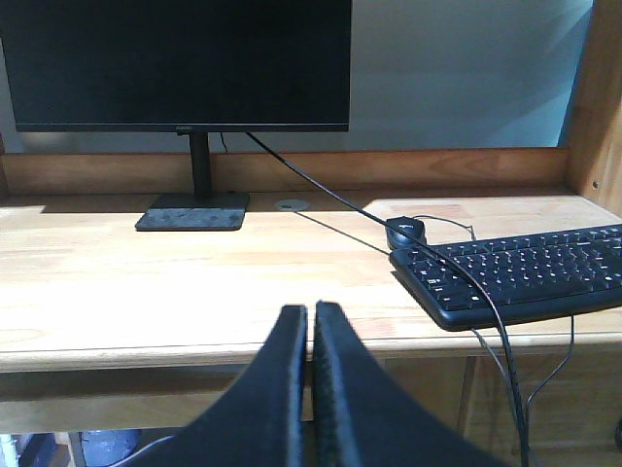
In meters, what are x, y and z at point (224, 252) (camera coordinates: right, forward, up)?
(-0.130, 0.718, -0.052)

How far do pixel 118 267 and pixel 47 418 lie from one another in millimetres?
205

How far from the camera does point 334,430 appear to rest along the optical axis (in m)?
0.07

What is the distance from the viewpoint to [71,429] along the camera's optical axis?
0.54m

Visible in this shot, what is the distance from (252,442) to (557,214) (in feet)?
3.04

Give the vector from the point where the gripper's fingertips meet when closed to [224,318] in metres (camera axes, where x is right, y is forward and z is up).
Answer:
(-0.101, 0.434, -0.086)

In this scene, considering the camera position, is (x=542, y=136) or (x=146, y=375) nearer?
(x=146, y=375)

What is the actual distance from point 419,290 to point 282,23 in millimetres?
449

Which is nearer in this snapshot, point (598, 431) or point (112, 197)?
point (598, 431)

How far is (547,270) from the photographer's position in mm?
606

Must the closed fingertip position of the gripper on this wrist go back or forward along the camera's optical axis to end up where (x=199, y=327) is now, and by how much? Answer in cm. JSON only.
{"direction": "forward", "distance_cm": 41.9}

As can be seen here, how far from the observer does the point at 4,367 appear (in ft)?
1.71

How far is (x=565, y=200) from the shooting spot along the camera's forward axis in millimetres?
947

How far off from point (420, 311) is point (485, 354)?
8.2 cm

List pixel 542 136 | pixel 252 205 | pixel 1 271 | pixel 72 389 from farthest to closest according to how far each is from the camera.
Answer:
pixel 542 136 → pixel 252 205 → pixel 1 271 → pixel 72 389

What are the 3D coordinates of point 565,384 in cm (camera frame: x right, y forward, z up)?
(29.2, 56.4, -19.3)

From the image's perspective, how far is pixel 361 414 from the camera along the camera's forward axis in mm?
71

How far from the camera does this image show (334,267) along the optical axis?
0.68m

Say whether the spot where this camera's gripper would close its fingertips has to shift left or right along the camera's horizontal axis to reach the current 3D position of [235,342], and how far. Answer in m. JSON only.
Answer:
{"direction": "left", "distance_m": 0.082}

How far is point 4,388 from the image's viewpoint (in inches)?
20.97

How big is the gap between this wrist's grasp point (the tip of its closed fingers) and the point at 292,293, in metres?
0.49

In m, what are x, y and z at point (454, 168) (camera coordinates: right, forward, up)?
(0.294, 1.004, 0.102)

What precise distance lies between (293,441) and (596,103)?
105.0cm

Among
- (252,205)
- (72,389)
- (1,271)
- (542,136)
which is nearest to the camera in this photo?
(72,389)

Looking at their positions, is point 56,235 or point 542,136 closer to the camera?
point 56,235

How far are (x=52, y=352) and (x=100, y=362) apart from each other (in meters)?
0.05

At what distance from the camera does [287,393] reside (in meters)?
0.08
